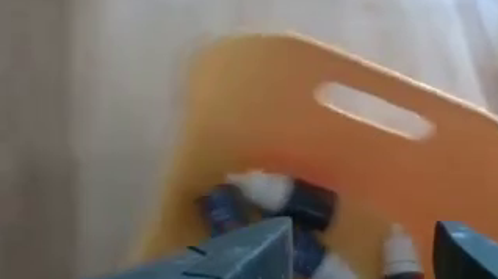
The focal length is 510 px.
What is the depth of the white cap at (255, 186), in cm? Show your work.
Real size ≈ 2.8 cm
Edges: (228, 177), (289, 197)
Apparent size = √((289 - 228)² + (197 - 177)²) = 64 px
Distance from the camera = focal length × real size / apparent size = 510 × 2.8 / 64 = 22.3 cm
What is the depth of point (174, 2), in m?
0.273
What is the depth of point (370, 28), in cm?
31.6
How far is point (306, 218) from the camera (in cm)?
22.4
